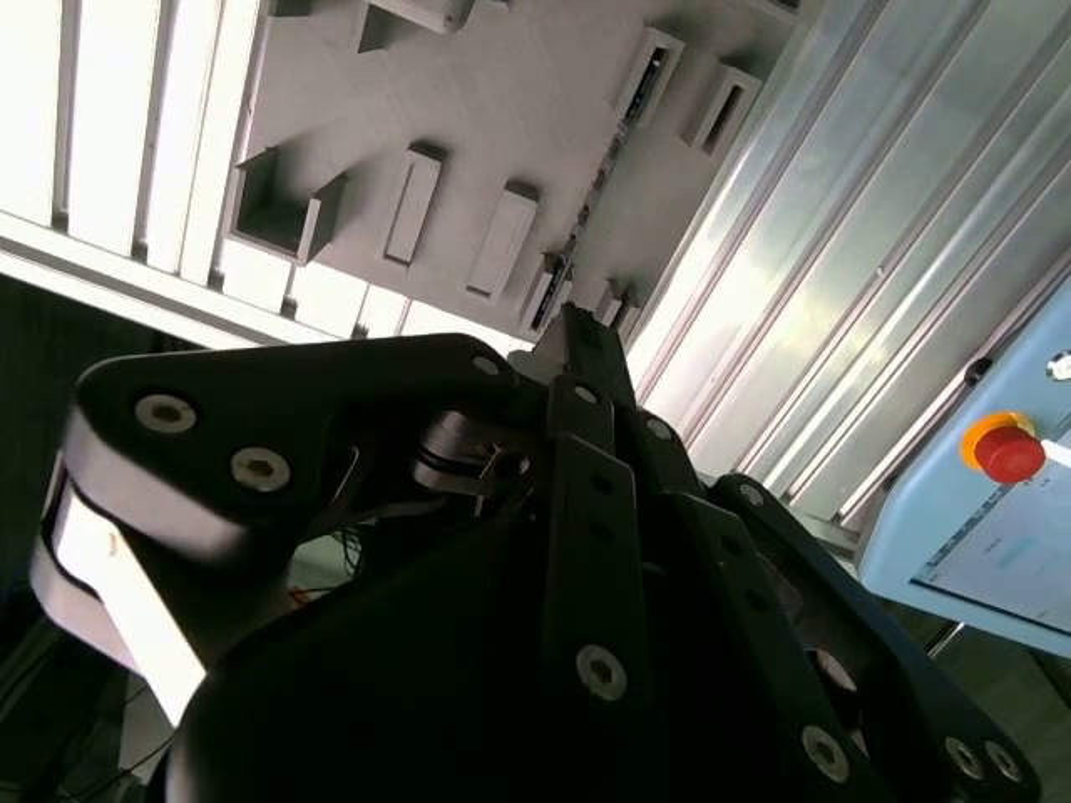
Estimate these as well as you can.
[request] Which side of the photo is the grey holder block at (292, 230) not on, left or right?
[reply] right
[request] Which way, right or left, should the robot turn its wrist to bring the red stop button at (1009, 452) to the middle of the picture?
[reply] right
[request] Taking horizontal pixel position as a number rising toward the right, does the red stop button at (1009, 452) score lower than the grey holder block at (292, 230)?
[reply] no
